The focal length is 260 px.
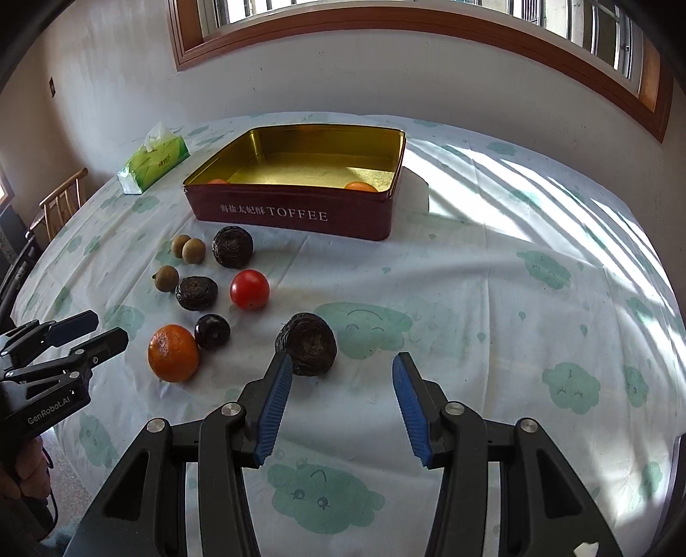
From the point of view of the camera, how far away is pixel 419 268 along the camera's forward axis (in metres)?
0.216

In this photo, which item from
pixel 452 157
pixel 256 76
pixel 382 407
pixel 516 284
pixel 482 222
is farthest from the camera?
pixel 256 76

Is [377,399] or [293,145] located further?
[293,145]

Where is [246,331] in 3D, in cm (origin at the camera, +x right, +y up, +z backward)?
(-7.2, -3.0, -18.7)

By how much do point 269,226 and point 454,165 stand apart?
28.0 centimetres

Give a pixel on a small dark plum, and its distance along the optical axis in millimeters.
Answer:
(212, 331), 169 millimeters

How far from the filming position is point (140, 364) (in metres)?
0.169

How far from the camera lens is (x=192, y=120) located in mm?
736

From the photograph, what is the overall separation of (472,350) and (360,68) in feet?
2.217

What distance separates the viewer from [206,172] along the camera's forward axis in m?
0.279

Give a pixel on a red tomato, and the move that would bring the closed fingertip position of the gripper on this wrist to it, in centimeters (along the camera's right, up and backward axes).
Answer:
(250, 289), offset (-6.8, 3.7, -5.4)

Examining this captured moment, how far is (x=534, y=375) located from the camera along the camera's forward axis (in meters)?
0.151

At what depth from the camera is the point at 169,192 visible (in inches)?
13.35

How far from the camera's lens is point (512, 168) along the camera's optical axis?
0.342 metres

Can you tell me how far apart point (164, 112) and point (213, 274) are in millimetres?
1080

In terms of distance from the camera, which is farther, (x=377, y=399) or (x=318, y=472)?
(x=377, y=399)

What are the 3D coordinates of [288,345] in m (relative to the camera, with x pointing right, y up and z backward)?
(-0.032, -0.032, -0.151)

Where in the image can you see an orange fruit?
(361,187)

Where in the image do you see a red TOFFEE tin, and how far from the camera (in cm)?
(300, 214), 23.6 cm

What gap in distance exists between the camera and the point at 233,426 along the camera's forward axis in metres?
0.068

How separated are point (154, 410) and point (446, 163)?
451 mm

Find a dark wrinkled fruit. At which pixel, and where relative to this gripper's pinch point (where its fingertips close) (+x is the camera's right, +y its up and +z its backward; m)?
(310, 349), offset (-0.020, 0.002, -0.024)
